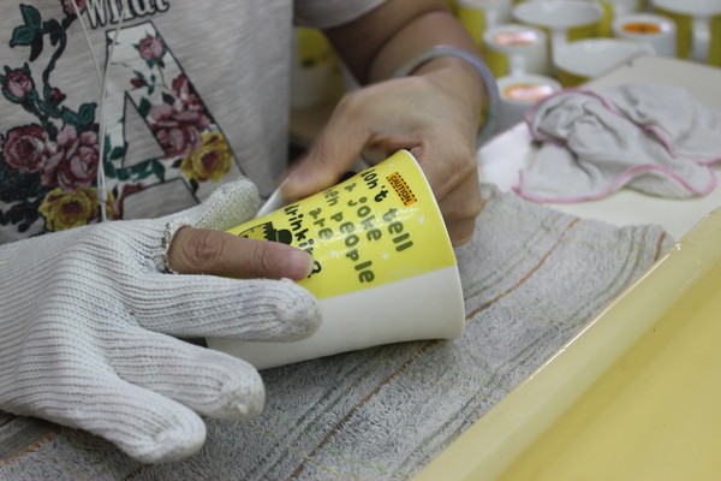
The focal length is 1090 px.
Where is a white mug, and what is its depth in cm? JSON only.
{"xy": [593, 58], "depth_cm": 92.8}
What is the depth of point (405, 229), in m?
0.555
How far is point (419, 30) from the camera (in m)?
0.753
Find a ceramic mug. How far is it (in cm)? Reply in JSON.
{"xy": [365, 263], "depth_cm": 55.3}
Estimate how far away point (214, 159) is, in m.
0.707
